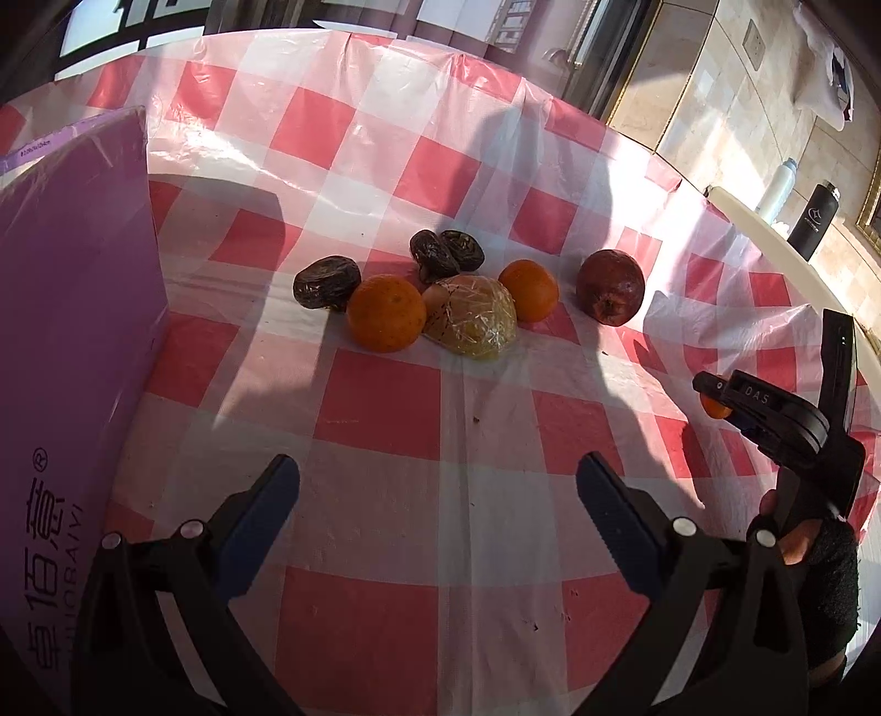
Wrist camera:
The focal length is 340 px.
Switching this landscape shot to portrait by rotating it 90 degrees to the right, is the orange at (x=384, y=312) below or above the dark red pomegranate? above
To reach the plastic-wrapped yellowish fruit at (x=472, y=314) starting at the dark red pomegranate, which would be the wrong way to move in the image, left or right? right
